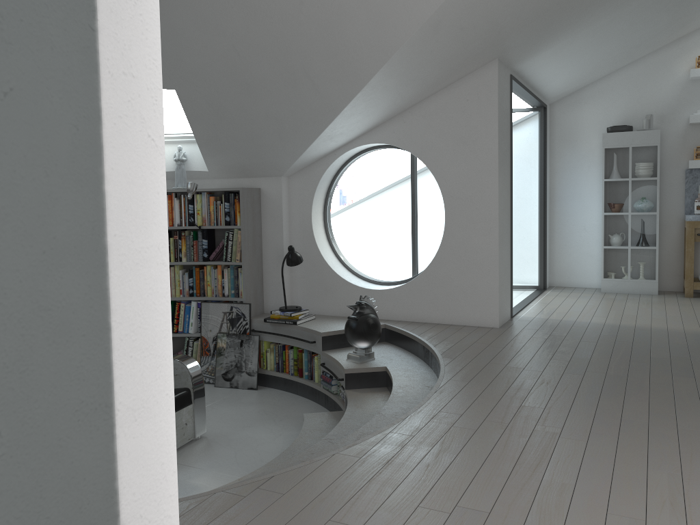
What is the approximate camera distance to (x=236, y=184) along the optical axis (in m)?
6.63

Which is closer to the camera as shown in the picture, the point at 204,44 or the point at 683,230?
the point at 204,44

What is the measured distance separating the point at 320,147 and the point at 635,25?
11.3 feet

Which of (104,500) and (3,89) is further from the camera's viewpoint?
(104,500)

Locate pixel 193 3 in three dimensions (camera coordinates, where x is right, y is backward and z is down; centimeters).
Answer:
(-116, -446, -177)

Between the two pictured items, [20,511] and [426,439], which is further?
[426,439]

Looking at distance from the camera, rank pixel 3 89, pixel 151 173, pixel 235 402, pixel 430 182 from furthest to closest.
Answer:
pixel 430 182 > pixel 235 402 > pixel 151 173 > pixel 3 89

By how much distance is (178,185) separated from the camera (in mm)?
6436

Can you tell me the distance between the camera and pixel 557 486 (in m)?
2.47

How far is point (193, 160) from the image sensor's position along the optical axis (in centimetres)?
656

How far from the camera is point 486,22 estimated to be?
14.9ft

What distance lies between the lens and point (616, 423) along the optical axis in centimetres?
315

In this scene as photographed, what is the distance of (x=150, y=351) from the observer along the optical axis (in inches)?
48.3

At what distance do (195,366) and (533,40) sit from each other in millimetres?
4029

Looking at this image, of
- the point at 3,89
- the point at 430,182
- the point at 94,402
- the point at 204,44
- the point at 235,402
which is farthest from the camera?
the point at 430,182

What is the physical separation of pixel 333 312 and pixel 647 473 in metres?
4.07

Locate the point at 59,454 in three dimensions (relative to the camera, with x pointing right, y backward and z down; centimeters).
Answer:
(-50, -104, 36)

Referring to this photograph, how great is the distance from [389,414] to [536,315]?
2876mm

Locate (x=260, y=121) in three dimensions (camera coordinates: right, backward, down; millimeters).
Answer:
(-831, -5599, -1136)

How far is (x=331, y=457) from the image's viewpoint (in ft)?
9.17

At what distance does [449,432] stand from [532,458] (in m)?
0.46

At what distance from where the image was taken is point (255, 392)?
606 cm

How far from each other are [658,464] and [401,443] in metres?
1.14
